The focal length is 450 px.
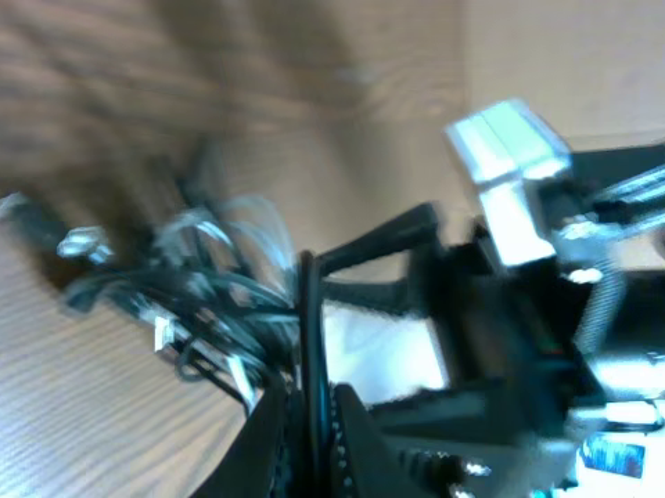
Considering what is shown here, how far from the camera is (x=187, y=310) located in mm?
213

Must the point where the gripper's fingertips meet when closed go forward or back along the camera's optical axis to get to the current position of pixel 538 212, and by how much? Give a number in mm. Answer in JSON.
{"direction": "forward", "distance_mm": 37}

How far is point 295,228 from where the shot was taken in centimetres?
35.8

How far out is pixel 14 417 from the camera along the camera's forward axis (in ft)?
0.576

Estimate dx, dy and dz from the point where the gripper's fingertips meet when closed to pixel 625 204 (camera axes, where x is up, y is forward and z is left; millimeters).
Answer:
(48, 45, -95)

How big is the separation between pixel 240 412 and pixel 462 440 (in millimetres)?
205

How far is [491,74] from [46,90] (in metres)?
0.832

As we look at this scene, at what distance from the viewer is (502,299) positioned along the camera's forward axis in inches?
6.61

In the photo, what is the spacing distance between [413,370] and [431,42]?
1.566 feet

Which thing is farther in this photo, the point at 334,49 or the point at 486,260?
the point at 334,49

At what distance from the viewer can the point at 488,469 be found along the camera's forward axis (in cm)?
14.1

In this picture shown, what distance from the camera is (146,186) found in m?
0.230

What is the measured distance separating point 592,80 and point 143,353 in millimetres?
873

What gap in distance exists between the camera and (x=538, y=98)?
0.844 metres

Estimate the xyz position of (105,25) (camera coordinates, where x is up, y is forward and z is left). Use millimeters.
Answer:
(106, 206, 107)

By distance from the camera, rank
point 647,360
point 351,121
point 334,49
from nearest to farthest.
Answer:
point 647,360
point 334,49
point 351,121

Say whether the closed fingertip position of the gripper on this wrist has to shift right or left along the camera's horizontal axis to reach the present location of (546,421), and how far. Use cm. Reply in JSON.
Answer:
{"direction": "right", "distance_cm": 6.8}

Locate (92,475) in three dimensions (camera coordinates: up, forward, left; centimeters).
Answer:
(-10.8, 20.7, 11.5)

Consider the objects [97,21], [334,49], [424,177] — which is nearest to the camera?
[97,21]

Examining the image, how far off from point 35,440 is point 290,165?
0.787 ft

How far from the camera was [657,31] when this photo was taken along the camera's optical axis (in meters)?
0.756

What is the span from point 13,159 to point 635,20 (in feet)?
3.031

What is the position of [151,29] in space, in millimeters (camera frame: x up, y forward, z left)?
(115, 229, 95)

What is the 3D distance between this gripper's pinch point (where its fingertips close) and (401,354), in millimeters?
519

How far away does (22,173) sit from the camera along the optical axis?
0.175m

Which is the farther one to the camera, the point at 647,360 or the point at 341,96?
the point at 341,96

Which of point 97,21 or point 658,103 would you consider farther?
point 658,103
